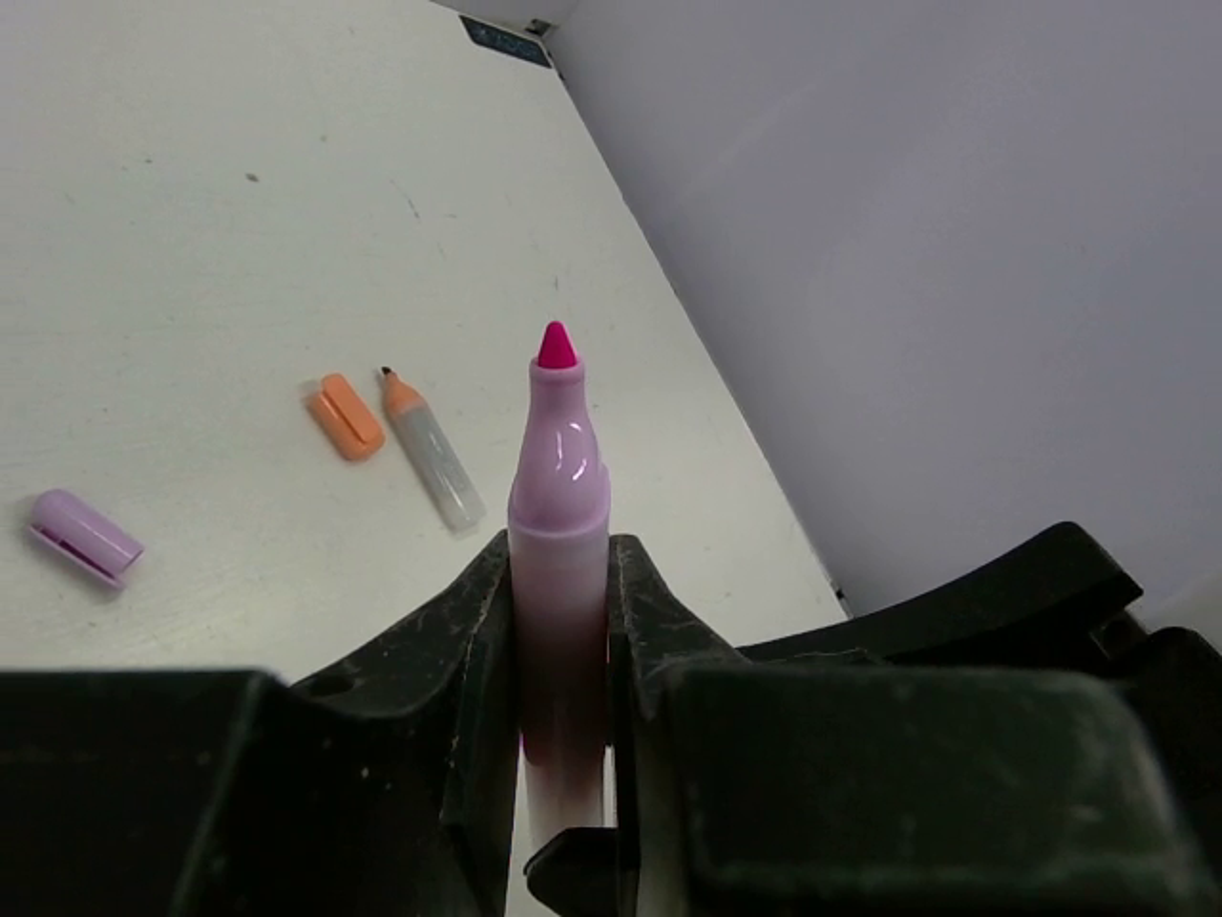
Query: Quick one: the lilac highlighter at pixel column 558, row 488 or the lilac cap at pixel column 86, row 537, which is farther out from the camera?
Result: The lilac cap
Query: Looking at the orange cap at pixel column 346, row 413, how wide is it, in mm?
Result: 25 mm
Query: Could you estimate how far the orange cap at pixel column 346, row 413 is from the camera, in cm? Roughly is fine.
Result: 39 cm
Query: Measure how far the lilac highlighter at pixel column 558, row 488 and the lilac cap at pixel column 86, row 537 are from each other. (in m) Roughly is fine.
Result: 0.26 m
